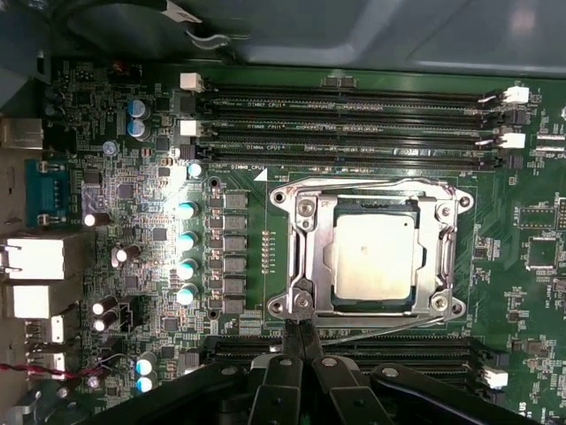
object width the cpu (m): 0.040
the cpu distance to camera (m): 0.172
real distance the cpu near (x=373, y=257) to the socket near (x=305, y=266) (m): 0.034
